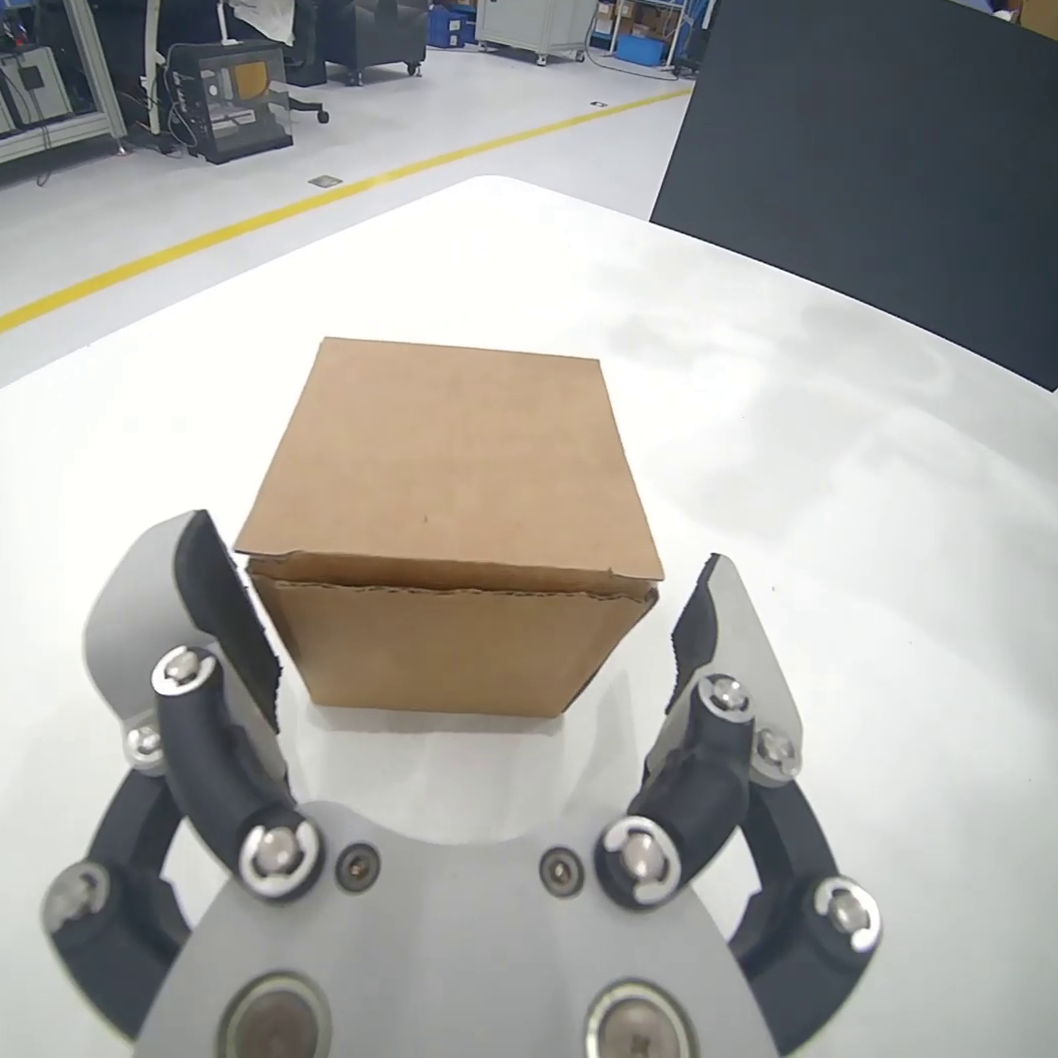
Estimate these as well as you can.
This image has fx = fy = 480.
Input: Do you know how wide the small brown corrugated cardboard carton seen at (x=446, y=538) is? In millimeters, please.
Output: Somewhere near 81mm.
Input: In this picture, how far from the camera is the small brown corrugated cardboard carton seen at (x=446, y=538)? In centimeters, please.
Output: About 9.5cm.
